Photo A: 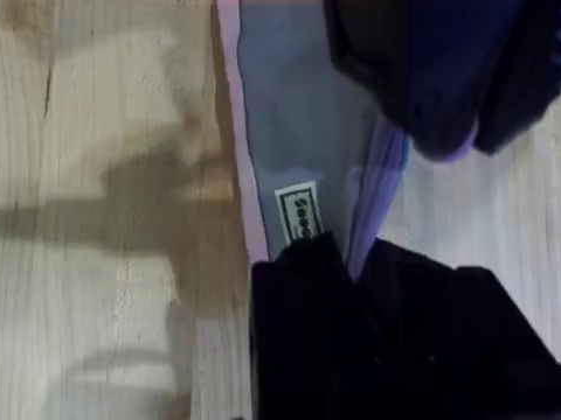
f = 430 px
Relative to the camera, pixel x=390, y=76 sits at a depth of 0.104 m.
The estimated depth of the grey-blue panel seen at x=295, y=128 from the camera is 0.206 m.
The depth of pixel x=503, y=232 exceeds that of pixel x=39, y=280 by 0.085 m.
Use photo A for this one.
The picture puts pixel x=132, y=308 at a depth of 0.238 m.
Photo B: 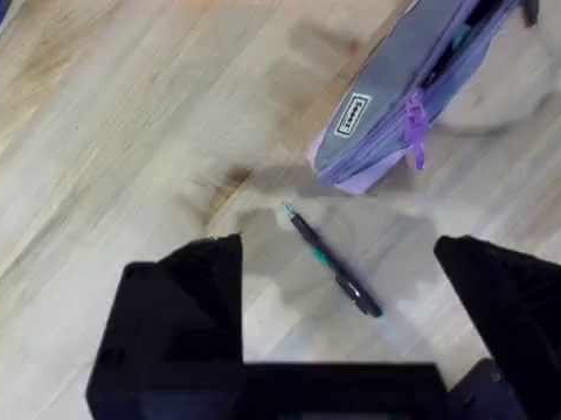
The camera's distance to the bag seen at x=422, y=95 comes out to 0.331 m.
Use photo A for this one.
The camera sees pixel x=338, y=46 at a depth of 0.111 m.
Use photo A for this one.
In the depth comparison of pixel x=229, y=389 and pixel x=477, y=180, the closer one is pixel x=229, y=389.
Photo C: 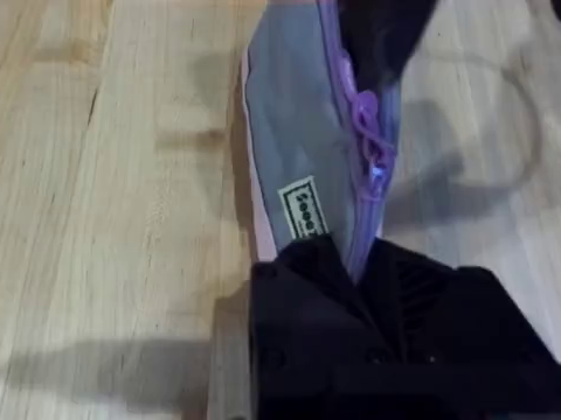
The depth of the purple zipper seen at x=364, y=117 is 0.184 m.
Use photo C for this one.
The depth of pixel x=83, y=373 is 0.217 m.
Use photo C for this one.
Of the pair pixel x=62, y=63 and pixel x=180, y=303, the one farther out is pixel x=62, y=63.
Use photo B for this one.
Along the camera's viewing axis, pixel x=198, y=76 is 0.442 m out.
